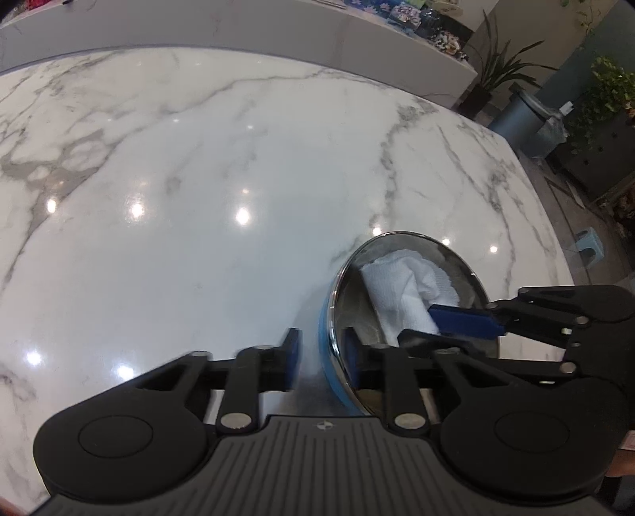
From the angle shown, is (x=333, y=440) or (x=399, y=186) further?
(x=399, y=186)

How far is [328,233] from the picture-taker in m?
0.254

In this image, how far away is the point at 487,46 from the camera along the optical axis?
3.962 ft

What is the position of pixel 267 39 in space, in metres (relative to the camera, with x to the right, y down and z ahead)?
(-0.242, -0.978, 0.997)

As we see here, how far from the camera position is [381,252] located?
0.625 ft

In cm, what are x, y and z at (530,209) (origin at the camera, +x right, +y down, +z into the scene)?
(38.1, -10.1, 44.1)

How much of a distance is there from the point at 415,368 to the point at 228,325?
5.47 inches

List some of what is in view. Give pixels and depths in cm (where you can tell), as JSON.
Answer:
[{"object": "white marble table", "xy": [199, 199], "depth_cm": 22.5}, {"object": "grey bin", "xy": [524, 119], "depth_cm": 128.5}, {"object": "white cloth", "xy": [397, 278], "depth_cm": 19.2}, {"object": "small blue stool", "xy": [587, 242]}, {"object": "steel bowl", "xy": [457, 270], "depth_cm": 19.4}]

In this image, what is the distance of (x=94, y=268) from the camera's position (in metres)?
0.170

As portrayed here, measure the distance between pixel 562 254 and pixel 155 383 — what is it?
626 mm

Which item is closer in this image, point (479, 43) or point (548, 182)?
point (479, 43)

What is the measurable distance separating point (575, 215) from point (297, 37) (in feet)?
7.712

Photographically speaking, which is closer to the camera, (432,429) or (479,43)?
(432,429)

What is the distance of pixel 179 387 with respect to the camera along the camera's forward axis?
71mm

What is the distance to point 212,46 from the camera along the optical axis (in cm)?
97.3

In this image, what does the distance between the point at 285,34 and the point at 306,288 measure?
1.280m

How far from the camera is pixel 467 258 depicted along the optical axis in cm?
30.8

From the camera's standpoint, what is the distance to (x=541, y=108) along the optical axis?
3.855ft
